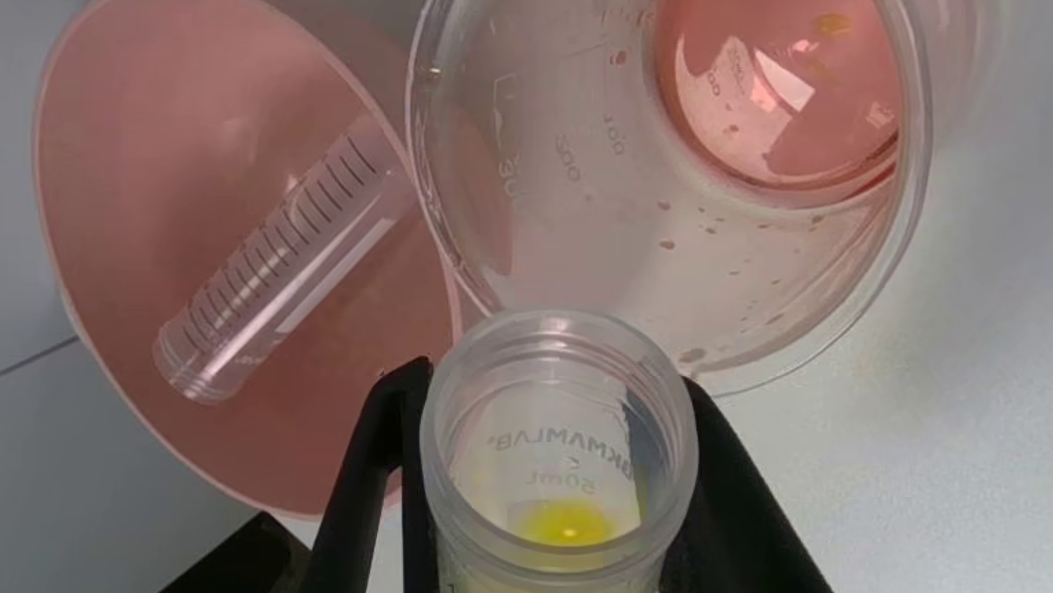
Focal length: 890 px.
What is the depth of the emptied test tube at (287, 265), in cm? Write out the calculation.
Real size ≈ 2.8 cm
Endpoints: (252, 232), (323, 299)
Size in pixels = sqrt((323 - 252)^2 + (299 - 232)^2) = 98 px
Distance from the camera = focal length * real size / size in pixels = 890 * 2.8 / 98 = 25.4 cm
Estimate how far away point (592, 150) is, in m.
0.247
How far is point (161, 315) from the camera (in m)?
0.295
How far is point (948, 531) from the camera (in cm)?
24.5
